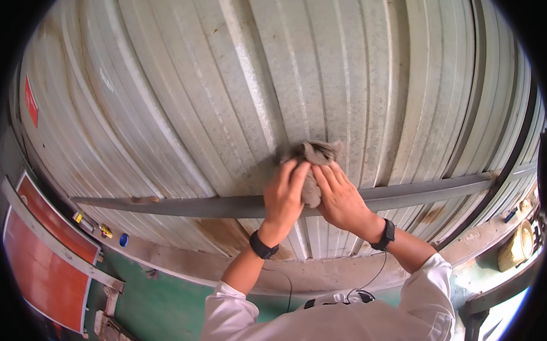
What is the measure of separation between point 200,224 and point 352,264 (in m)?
0.732

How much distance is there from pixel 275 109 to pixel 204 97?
12.4 cm

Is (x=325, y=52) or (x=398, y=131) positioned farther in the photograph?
(x=398, y=131)

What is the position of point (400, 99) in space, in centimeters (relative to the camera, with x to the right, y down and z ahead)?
(21.9, -12.6, 24.4)

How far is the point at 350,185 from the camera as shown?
32.7cm

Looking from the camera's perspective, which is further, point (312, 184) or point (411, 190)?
point (411, 190)

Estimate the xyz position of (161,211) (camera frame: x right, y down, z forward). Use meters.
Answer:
(-0.401, 0.144, 0.556)

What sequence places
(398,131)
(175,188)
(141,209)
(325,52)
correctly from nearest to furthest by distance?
(325,52) → (398,131) → (175,188) → (141,209)

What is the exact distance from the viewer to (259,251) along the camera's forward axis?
325mm

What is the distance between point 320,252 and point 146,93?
845mm

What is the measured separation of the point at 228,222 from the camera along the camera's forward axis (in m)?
0.622

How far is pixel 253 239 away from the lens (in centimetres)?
33.6

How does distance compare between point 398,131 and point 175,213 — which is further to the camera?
point 175,213

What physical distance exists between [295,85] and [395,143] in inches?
9.07

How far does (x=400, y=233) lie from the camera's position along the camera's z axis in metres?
0.274

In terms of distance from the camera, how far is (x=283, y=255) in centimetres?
77.3

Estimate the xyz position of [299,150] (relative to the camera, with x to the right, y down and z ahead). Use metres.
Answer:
(0.044, -0.033, 0.307)

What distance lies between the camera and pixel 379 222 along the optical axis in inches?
11.23

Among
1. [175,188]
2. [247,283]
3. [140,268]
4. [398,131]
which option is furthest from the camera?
[140,268]

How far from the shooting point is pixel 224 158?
1.251 ft

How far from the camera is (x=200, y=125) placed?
0.323m

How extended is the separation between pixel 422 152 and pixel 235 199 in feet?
1.583

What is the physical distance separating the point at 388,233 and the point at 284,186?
21.1 cm
